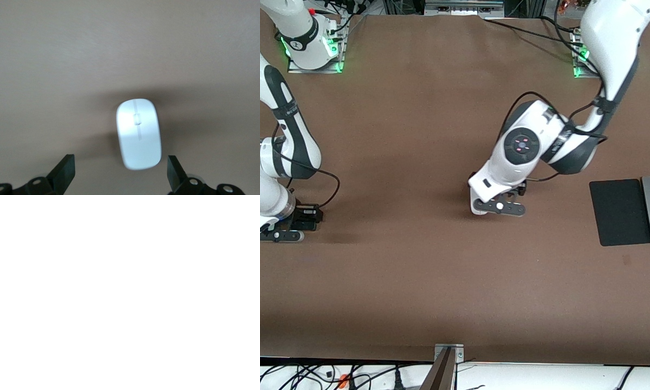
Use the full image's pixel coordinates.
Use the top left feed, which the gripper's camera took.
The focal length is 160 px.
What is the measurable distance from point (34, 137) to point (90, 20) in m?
0.189

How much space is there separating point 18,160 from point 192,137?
270 mm

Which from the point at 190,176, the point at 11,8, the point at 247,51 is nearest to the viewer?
the point at 11,8

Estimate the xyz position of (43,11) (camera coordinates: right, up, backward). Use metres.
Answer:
(-0.116, 0.117, -0.206)

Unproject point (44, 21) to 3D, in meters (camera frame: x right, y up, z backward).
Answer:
(-0.116, 0.104, -0.208)

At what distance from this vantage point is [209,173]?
0.857 feet

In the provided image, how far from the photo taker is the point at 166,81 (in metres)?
0.232

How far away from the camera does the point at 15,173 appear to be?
240 mm

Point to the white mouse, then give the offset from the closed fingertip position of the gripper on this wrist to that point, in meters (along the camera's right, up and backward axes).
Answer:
(138, 134), offset (0.020, 0.015, -0.048)

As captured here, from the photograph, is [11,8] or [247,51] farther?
[247,51]

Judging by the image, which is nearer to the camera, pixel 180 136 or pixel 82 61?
pixel 82 61

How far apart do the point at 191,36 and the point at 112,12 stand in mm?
114

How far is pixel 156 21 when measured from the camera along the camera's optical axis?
0.713ft

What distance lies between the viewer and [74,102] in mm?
229

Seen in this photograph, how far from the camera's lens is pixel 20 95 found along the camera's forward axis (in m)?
0.222

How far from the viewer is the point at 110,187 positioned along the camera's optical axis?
0.833 feet

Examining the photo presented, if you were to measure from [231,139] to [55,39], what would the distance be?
0.308 meters

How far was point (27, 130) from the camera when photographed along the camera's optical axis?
231 mm
